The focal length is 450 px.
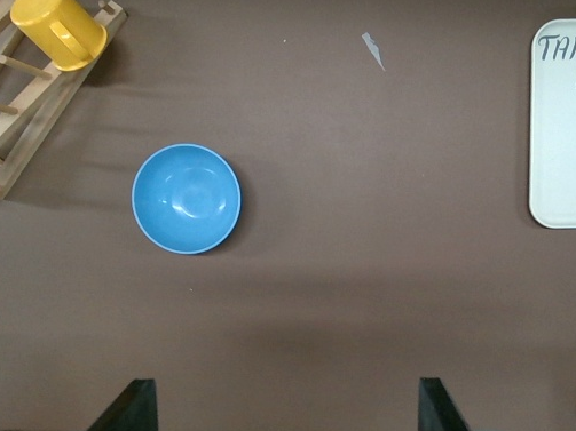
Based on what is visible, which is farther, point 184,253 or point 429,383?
point 184,253

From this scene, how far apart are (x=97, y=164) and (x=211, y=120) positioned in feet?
0.540

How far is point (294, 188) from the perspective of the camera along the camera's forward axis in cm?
58.6

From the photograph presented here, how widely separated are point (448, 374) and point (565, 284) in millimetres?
195

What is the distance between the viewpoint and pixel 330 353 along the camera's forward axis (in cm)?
59.2

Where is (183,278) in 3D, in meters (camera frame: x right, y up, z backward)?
(-0.140, -0.085, -0.607)

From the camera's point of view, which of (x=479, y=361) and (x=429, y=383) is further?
(x=479, y=361)

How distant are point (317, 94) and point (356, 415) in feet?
1.423

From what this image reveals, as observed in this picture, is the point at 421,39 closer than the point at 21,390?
Yes

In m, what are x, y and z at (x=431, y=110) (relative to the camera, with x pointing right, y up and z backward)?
(0.185, 0.136, -0.564)

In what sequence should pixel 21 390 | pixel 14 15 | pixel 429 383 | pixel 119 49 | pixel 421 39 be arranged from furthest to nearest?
1. pixel 21 390
2. pixel 119 49
3. pixel 421 39
4. pixel 14 15
5. pixel 429 383

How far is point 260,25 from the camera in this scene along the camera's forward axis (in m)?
0.579

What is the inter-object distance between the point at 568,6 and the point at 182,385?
71.3 cm

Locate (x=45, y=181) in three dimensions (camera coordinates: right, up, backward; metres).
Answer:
(-0.327, 0.046, -0.619)

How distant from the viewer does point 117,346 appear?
2.039ft

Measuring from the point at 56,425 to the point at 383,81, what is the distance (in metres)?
0.651

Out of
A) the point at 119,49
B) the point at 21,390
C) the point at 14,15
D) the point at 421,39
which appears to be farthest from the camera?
the point at 21,390

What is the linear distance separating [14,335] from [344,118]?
1.780 ft

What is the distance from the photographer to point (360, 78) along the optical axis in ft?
1.871

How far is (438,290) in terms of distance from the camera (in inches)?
22.61

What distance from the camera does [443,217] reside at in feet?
1.866

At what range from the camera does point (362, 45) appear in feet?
1.863

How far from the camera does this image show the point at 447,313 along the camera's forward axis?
1.884ft
